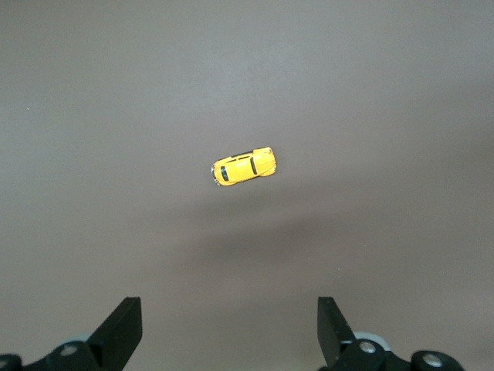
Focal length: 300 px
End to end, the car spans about 4 inches.
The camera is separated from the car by 19 inches.
